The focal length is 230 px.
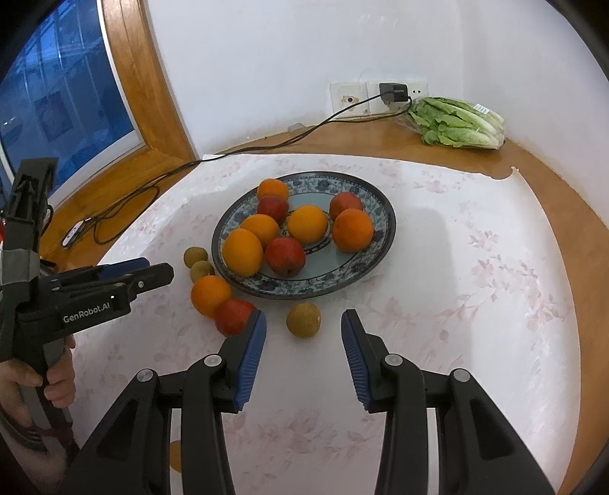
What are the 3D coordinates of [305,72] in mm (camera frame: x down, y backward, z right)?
(-393, -391, -1)

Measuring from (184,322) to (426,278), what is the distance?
0.211 metres

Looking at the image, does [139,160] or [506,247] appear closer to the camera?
[506,247]

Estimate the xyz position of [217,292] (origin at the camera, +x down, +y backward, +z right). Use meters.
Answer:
(0.027, -0.164, -0.065)

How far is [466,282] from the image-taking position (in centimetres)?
16.0

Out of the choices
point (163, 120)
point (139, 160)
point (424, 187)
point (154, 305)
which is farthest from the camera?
point (139, 160)

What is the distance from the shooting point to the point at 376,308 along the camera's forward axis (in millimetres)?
165

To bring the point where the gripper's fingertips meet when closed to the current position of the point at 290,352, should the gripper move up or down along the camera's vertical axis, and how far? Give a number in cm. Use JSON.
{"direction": "down", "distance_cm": 3.1}

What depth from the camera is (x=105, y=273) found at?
154 millimetres

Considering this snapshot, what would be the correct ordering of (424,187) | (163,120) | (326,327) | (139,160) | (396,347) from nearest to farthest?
(396,347), (326,327), (424,187), (163,120), (139,160)

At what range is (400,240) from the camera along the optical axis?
20.5 centimetres

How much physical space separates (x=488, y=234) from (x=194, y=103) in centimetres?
55.3

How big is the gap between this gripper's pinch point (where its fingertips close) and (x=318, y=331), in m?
0.029

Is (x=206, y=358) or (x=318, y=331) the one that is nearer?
(x=206, y=358)

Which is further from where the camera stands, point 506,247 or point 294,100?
point 294,100

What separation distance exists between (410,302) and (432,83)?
60.9cm

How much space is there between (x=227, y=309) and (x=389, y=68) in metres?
0.596

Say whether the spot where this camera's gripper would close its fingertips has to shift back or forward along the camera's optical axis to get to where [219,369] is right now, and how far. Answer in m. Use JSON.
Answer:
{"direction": "back", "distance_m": 0.058}

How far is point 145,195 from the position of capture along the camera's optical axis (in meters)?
0.411

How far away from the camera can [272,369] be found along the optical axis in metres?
0.148

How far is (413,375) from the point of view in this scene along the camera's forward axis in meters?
0.066

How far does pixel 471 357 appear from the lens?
0.122 metres

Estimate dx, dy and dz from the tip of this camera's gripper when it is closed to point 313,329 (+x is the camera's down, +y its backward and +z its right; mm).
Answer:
(12, -20, 4)

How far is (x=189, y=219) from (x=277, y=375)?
23.9 cm

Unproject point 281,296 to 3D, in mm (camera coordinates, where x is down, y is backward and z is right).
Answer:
(29, -164, -17)

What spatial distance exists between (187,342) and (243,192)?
21.6 cm

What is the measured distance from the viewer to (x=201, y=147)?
456 millimetres
